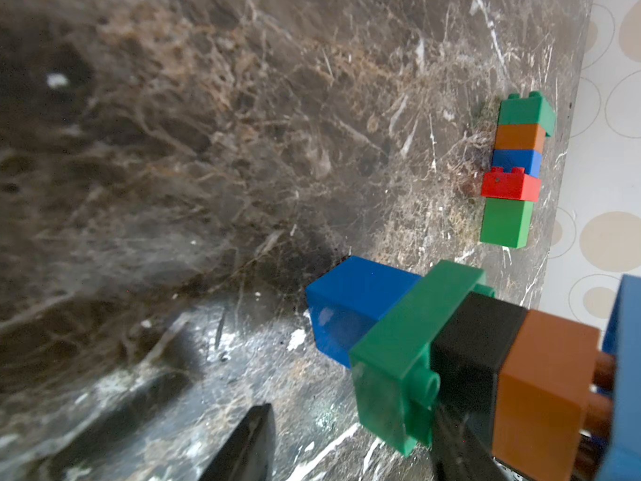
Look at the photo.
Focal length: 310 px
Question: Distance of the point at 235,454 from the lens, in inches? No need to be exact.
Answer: 3 in

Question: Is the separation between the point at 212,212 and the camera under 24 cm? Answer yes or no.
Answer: yes

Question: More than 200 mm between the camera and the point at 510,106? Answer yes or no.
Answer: yes

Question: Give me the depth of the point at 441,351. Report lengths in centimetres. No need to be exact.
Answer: 9 cm

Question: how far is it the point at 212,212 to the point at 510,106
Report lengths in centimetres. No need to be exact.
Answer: 27 cm

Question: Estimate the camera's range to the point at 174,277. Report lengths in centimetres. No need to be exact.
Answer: 10 cm

